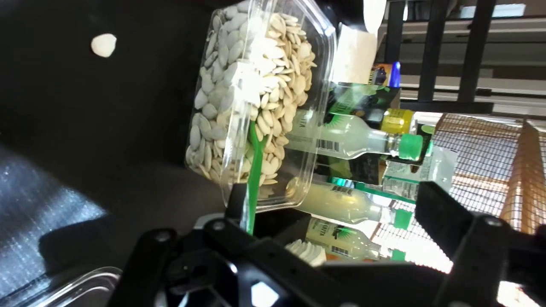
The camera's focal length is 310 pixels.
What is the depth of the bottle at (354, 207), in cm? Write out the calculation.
True size: about 4.4 cm
Edges: (351, 223), (359, 190)
Size in pixels = sqrt((359 - 351)^2 + (223 - 190)^2) = 34 px
Distance from the camera = focal length * true size / size in pixels = 310 * 4.4 / 34 = 40.1 cm
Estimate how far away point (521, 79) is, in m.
2.142
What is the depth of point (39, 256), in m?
0.177
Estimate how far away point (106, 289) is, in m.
0.216
